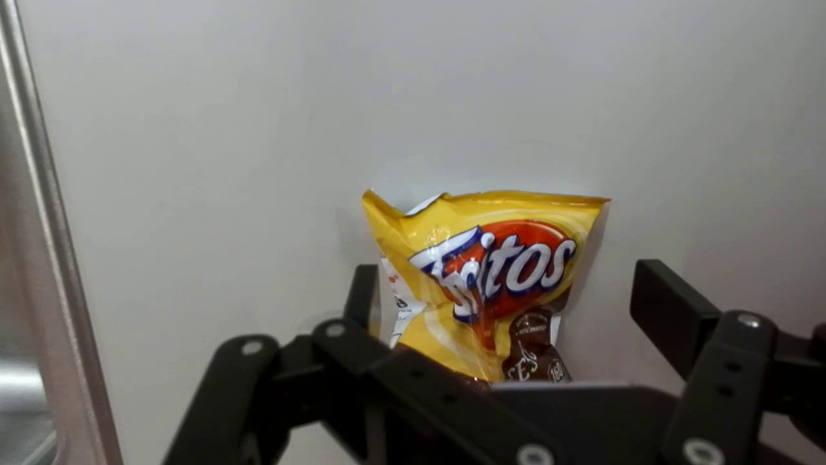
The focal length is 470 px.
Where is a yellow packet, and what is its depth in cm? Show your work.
Location: (483, 250)
Edges: (484, 380), (485, 192)
Span in pixels = √((485 - 484)² + (380 - 192)²) = 188 px
Physical span ≈ 9.2 cm
Depth = focal length · physical span / span in pixels = 470 · 9.2 / 188 = 23.0 cm
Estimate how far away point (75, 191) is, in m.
0.249
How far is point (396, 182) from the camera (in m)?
0.248
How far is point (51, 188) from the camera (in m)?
0.247
